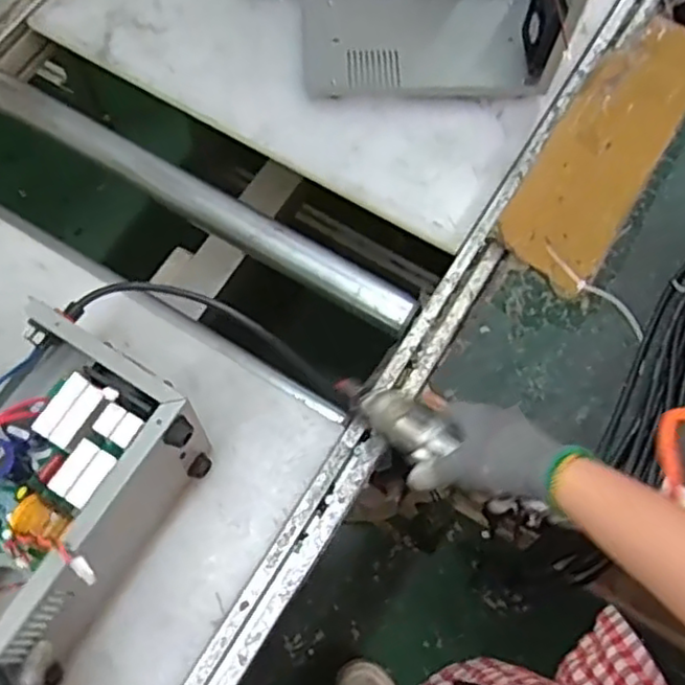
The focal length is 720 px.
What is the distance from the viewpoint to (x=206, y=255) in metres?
1.008

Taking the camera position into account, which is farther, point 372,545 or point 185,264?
point 372,545

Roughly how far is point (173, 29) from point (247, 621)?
69.3cm

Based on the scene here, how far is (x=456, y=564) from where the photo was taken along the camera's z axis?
1.356 meters

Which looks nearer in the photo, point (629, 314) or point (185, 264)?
point (629, 314)

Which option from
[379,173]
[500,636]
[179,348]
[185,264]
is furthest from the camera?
[500,636]

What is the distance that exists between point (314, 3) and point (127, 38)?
0.229 m

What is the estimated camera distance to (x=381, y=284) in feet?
2.600

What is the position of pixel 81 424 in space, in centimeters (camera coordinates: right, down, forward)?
(-20.4, 6.4, 54.5)

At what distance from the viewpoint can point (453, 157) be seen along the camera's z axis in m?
0.817

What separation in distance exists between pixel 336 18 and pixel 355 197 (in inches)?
9.22

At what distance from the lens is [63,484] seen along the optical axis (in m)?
0.531

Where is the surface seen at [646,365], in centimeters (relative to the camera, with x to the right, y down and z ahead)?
(31.3, 2.5, 75.5)

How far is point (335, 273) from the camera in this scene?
79.4 centimetres

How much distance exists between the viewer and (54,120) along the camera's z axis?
851 millimetres

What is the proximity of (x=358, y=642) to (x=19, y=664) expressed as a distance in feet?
3.013

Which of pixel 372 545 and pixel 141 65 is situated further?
pixel 372 545

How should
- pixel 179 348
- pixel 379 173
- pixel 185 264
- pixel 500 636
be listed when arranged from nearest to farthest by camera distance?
1. pixel 179 348
2. pixel 379 173
3. pixel 185 264
4. pixel 500 636

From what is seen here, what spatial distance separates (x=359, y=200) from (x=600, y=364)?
31.1cm

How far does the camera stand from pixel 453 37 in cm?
88.0

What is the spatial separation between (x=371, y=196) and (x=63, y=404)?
1.347 ft

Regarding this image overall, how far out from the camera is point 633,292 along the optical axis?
782 millimetres

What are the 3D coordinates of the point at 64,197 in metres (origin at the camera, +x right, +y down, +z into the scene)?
(-0.623, -0.324, 1.595)
